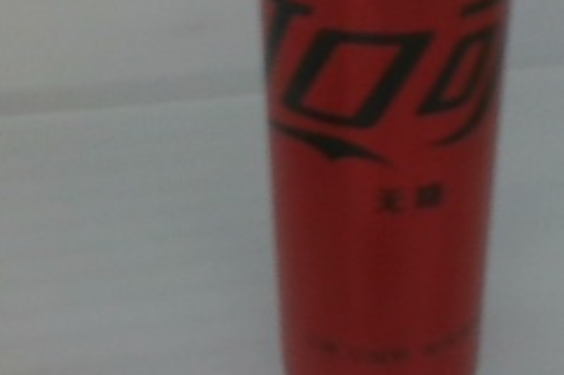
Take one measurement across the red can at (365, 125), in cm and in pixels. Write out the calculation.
Real size ≈ 5.1 cm
Edges: (269, 125), (495, 125)
Size in the image = 495 - 269 = 226 px
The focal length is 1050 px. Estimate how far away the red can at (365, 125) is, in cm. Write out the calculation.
Distance from the camera = focal length × real size / size in the image = 1050 × 5.1 / 226 = 23.7 cm
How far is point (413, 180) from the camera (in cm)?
23.2
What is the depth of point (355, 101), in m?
0.220
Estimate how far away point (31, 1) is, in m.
0.451
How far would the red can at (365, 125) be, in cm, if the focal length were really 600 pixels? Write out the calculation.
Distance from the camera = focal length × real size / size in the image = 600 × 5.1 / 226 = 13.5 cm
